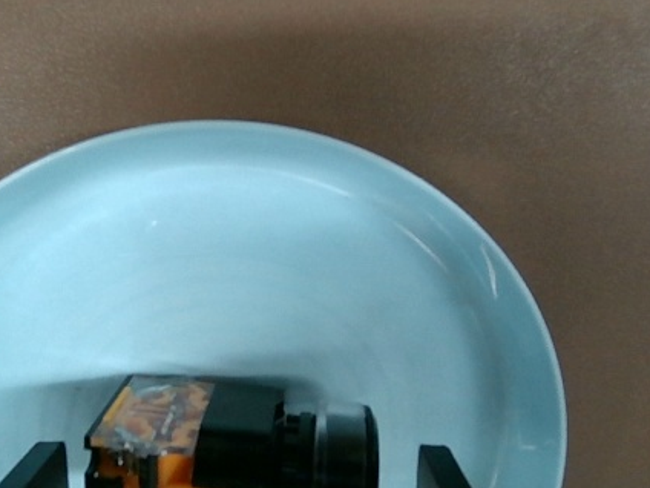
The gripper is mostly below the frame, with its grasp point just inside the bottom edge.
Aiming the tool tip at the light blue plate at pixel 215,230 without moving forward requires 1 cm to the left and 7 cm up.
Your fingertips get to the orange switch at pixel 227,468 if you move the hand 0 cm to the left, 2 cm up and 3 cm back.
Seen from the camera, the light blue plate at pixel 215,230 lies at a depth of 15 cm.
